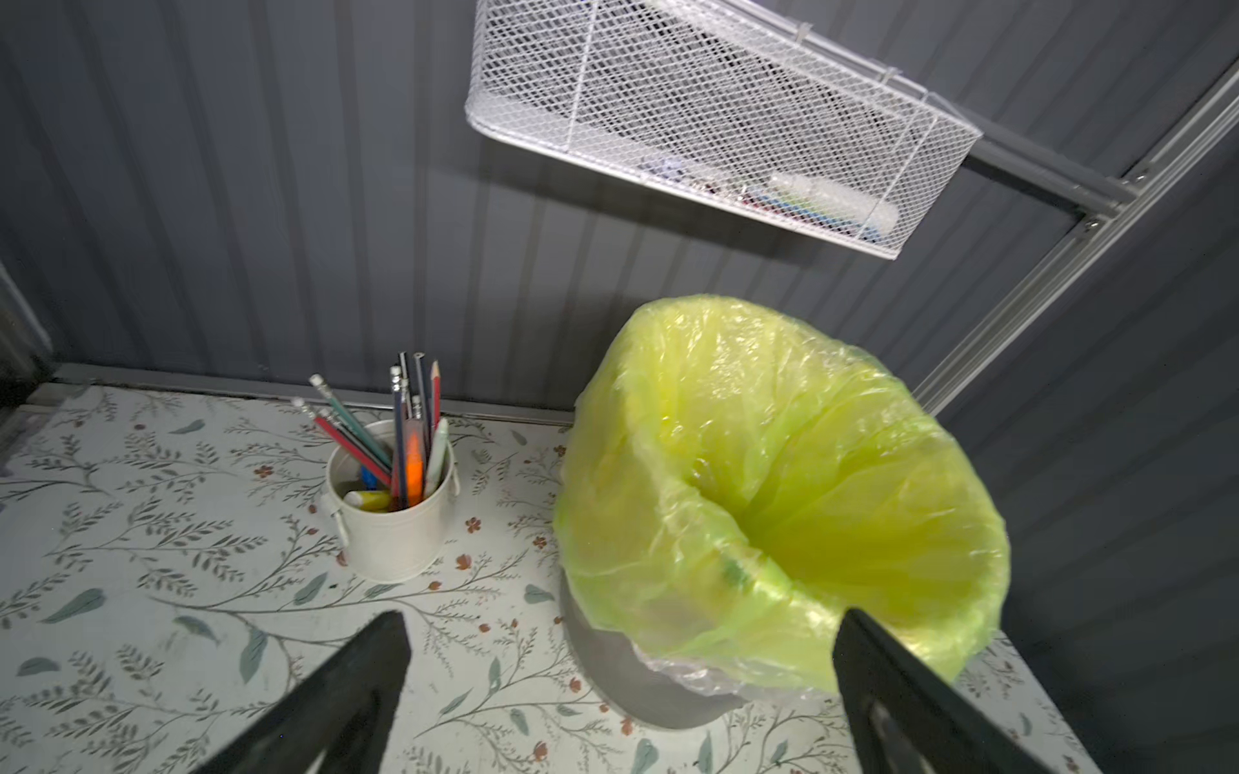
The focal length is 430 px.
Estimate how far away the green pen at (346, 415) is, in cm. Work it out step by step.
Physical size: about 10.0 cm
Opposite edges: (311, 375), (390, 466)
Size in the image = sqrt((390 - 311)^2 + (466 - 375)^2) = 121 px
Distance from the camera = focal length * physical size / size in the image = 430 * 10.0 / 121 = 35.5 cm
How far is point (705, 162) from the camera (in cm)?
41.2
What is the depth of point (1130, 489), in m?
0.53
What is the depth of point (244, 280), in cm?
44.8
